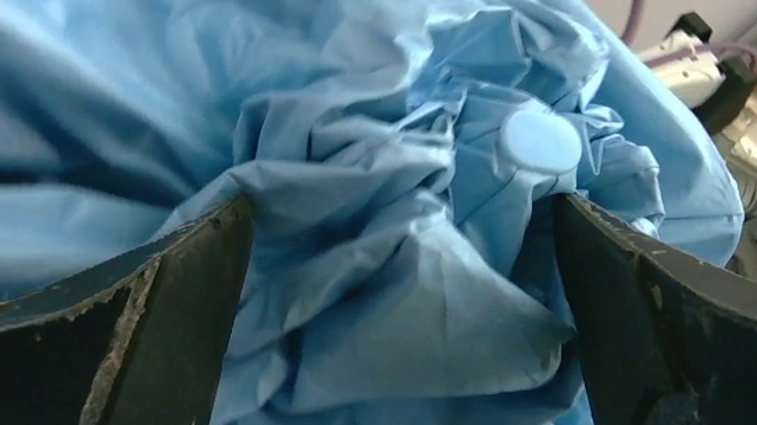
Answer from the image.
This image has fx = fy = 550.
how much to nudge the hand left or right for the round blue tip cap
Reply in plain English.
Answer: 3.5cm to the right, roughly.
